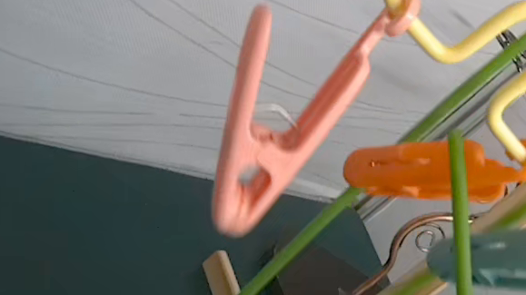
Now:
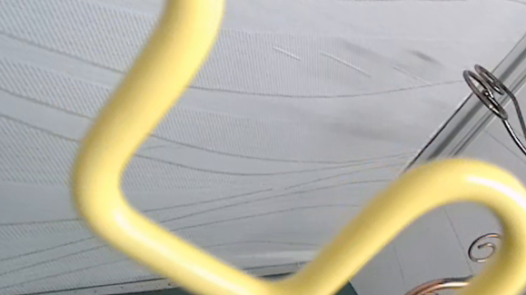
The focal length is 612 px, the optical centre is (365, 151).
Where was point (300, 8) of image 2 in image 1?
out of view
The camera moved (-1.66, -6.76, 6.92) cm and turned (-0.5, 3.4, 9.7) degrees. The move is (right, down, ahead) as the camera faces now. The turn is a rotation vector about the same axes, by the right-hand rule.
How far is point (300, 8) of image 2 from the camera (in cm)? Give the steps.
Match in image 1: out of view, so can't triangulate
Depth: about 46.1 cm
